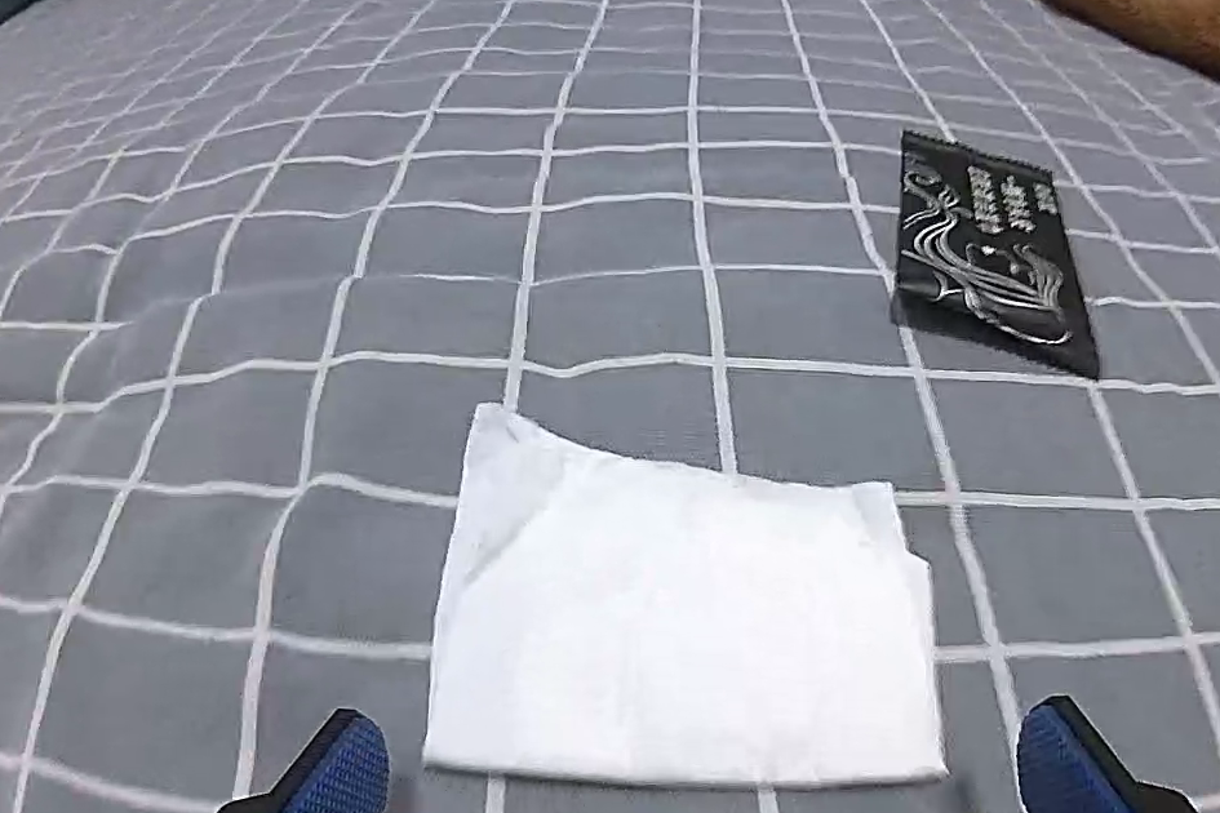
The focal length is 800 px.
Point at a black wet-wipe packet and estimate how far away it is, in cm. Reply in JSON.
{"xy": [983, 263], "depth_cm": 21.4}
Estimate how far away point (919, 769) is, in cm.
13.4
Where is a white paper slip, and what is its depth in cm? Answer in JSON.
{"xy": [631, 620], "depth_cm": 14.9}
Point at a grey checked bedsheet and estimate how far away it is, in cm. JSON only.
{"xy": [72, 427], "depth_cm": 16.8}
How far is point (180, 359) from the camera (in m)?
0.182
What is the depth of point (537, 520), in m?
0.160
